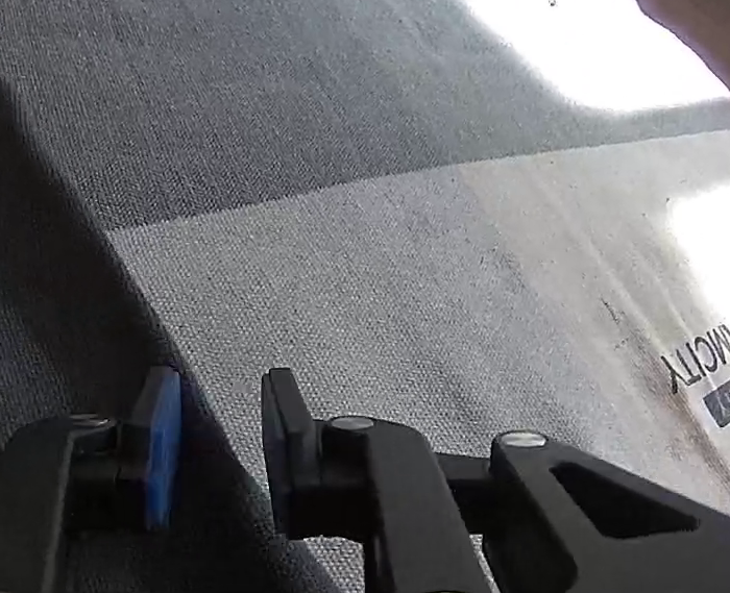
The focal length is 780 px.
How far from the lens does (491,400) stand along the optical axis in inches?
9.05

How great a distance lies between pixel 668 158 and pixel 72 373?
311mm

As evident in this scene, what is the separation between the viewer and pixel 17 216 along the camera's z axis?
0.171 m

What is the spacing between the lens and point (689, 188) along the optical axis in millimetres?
355

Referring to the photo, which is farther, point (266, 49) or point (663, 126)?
point (663, 126)

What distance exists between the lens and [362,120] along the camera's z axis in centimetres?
29.0

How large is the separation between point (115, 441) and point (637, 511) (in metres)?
0.065

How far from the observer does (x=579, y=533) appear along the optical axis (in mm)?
73

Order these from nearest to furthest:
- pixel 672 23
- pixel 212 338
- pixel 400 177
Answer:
pixel 212 338 < pixel 400 177 < pixel 672 23

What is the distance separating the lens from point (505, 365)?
24.1 cm

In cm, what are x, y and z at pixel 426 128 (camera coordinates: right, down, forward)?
(2.5, -6.5, 30.2)

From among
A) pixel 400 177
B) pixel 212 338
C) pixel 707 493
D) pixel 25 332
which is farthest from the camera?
pixel 400 177

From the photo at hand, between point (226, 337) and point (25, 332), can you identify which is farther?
point (226, 337)

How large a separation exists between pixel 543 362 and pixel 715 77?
0.321 m

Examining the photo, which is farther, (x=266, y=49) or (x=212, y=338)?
(x=266, y=49)

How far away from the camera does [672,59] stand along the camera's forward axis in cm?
45.1

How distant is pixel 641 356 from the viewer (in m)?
0.269

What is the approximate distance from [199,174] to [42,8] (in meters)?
0.106

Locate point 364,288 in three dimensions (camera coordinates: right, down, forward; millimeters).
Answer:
(0, -3, 239)

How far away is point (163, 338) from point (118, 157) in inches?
3.58

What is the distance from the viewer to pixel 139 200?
9.03 inches

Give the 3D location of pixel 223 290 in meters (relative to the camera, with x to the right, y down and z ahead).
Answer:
(-0.040, -0.002, 0.219)

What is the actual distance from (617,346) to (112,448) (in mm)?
212
